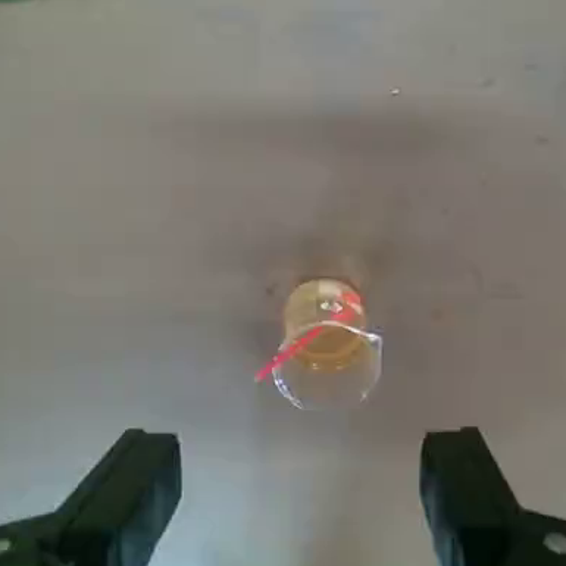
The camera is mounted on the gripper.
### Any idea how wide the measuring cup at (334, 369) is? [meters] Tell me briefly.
In reality, the measuring cup at (334, 369) is 0.073 meters wide.

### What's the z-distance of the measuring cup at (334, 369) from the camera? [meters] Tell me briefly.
From where the picture was taken, the measuring cup at (334, 369) is about 0.475 meters away.

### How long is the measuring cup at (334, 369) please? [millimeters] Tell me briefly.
Tip to tip, the measuring cup at (334, 369) measures about 104 millimeters.

